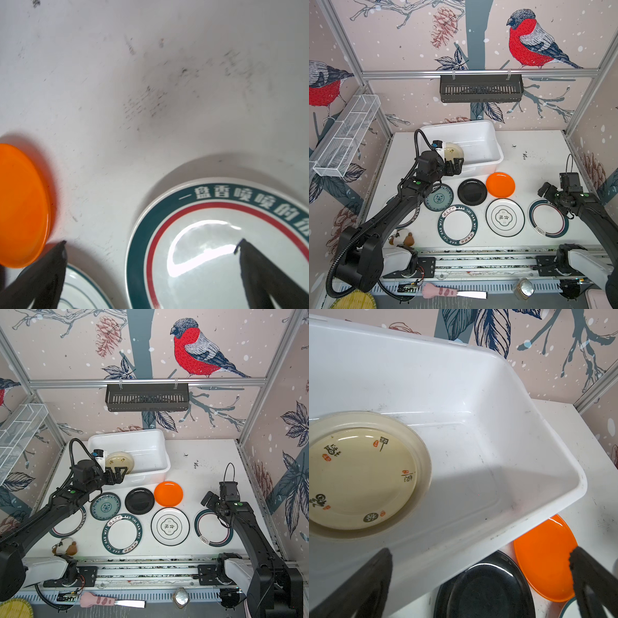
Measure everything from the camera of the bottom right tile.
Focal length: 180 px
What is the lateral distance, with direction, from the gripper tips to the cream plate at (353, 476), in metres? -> left: 0.186 m
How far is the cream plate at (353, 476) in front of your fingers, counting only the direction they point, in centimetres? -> 16.9 cm
